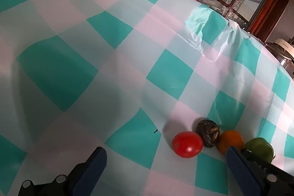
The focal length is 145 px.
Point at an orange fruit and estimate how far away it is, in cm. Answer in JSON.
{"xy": [230, 139], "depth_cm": 19.8}
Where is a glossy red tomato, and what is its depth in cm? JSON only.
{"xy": [187, 144], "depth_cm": 16.2}
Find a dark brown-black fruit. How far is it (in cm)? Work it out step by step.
Location: (207, 132)
Opposite edges: (201, 119), (216, 144)
Size in the image = √((216 − 201)² + (144 − 119)²) = 29 px
True size ≈ 4.2 cm
Distance = focal length × true size ÷ size in the image = 145 × 4.2 ÷ 29 = 21.0 cm
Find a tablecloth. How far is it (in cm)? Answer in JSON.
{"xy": [172, 75], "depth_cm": 20.9}
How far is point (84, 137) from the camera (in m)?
0.114
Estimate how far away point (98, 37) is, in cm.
14.2
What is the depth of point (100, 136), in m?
0.129
